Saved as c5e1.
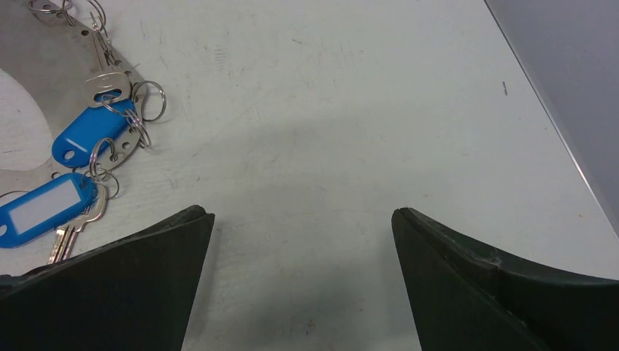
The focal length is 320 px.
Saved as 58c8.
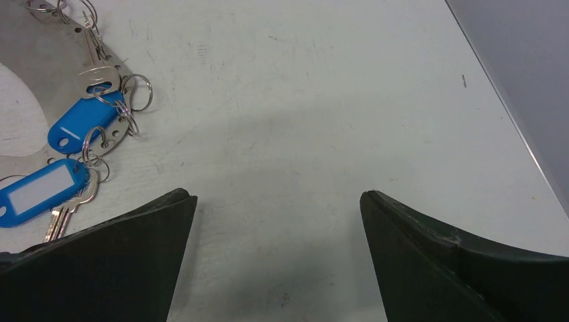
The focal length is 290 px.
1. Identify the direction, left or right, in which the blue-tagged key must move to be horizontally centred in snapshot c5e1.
right
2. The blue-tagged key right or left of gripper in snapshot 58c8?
left
